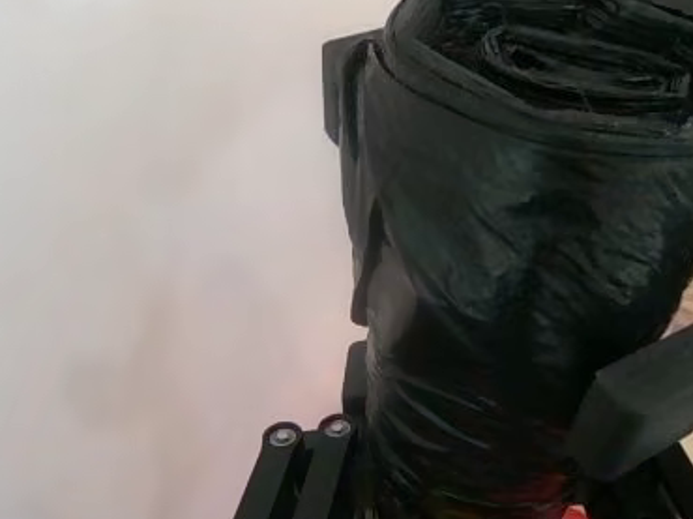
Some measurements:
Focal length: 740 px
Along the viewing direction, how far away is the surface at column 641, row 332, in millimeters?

108 mm.

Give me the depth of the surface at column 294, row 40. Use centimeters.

24.8 cm.

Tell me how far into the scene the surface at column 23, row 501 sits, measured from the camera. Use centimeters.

21.2 cm.

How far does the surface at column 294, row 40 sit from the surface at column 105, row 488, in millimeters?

155 mm.

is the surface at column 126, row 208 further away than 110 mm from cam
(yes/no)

Yes.

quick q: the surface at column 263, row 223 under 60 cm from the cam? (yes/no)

Yes.

